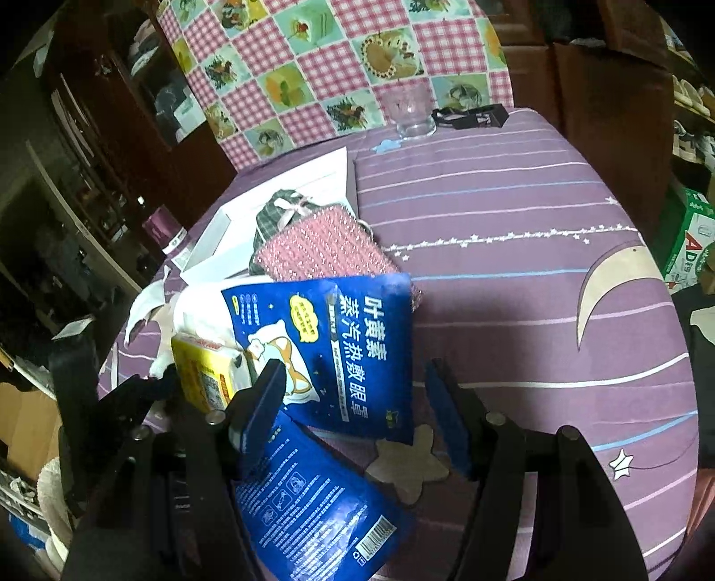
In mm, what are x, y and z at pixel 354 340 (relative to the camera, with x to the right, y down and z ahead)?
(0, 23, 139)

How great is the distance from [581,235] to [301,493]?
0.29 meters

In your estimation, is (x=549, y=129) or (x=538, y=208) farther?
(x=549, y=129)

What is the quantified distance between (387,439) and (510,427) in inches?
3.75

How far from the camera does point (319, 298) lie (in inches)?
5.57

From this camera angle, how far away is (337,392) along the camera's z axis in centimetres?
15.2

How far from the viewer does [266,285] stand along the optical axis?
15.5 cm

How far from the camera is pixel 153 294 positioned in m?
0.42

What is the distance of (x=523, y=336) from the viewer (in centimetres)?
15.1

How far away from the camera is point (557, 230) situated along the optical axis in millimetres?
188

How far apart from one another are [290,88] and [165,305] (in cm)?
52.2

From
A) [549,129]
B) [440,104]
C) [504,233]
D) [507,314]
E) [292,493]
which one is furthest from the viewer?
[440,104]

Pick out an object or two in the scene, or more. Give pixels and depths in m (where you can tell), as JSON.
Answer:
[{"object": "cartoon dog", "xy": [299, 371], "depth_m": 0.159}, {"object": "barcode", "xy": [375, 538]}, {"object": "pink bow", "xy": [282, 215], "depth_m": 0.208}]

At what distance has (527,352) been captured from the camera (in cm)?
14.3

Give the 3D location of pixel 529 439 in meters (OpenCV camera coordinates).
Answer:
(0.055, 0.045, 0.064)

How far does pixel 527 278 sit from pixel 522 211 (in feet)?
0.28

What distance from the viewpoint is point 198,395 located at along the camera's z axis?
183 mm

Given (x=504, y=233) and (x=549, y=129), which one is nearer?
(x=504, y=233)
